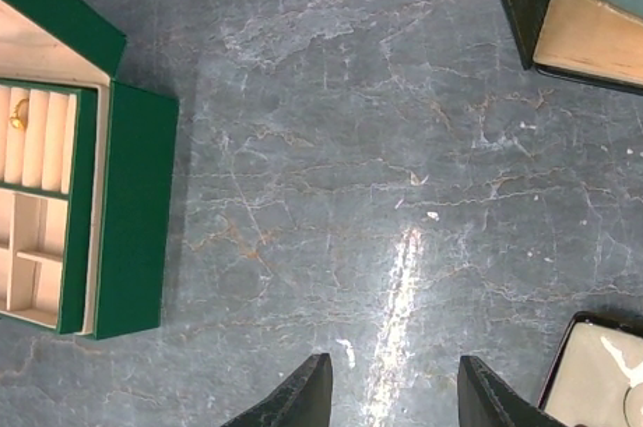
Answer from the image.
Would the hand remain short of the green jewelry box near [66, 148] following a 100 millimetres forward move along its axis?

yes

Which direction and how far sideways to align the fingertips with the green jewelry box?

That's 220 millimetres to the left.

